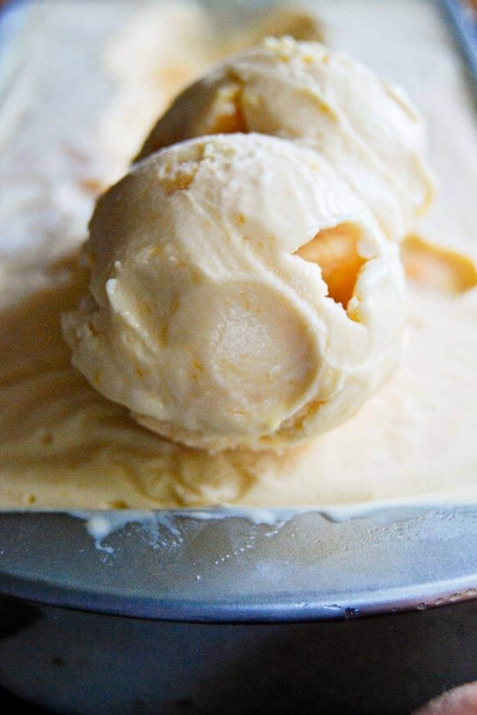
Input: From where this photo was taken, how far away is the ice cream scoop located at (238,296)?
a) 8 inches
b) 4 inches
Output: a) 8 inches
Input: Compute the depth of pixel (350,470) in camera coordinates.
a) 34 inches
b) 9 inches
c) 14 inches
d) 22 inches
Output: b) 9 inches
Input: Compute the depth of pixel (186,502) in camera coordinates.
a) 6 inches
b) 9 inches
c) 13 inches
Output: b) 9 inches
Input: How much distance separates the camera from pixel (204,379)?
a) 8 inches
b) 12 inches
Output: a) 8 inches
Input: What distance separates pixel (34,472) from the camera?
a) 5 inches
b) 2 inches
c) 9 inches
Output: c) 9 inches
